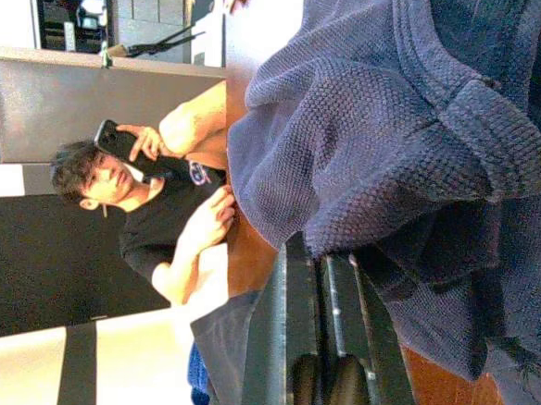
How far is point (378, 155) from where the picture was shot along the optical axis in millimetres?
80

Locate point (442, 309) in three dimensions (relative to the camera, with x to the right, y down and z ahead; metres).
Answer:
(0.051, 0.032, 0.110)

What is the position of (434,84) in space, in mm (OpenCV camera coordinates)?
(35, -25, 79)

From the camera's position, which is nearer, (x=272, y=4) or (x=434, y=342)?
(x=434, y=342)

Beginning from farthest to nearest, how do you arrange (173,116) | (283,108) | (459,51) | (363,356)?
(173,116)
(283,108)
(459,51)
(363,356)

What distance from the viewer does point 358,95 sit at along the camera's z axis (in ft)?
0.291

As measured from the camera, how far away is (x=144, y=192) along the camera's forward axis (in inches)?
42.13

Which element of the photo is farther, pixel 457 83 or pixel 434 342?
pixel 434 342

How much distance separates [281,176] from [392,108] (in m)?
0.046

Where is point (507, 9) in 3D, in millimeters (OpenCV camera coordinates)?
(60, -49, 91)

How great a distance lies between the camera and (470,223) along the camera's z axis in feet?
0.310

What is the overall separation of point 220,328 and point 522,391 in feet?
1.074

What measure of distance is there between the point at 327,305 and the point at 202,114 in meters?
0.714

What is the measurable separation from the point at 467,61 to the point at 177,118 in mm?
712

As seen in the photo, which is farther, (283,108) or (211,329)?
(211,329)

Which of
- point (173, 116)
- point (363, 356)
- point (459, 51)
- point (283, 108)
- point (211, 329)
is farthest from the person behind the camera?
point (173, 116)

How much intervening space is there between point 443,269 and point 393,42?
62 mm

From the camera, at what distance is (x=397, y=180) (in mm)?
72

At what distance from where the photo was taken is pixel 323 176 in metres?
0.098

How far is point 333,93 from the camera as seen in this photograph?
9.3cm

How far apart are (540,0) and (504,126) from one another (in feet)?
0.166

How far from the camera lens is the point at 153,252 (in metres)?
0.978

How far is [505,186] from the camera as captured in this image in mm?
66
